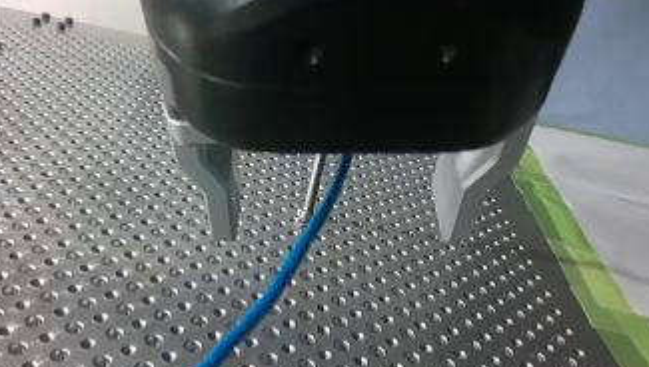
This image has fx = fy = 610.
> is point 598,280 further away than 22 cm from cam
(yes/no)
yes
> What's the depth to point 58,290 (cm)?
It's roughly 32.1 cm from the lens.
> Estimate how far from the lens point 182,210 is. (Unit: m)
Roughly 0.424 m from the viewpoint.
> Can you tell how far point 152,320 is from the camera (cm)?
It's about 31.6 cm away.
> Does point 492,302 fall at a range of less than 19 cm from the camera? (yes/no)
no
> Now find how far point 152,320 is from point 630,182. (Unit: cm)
My estimate is 58.7 cm.
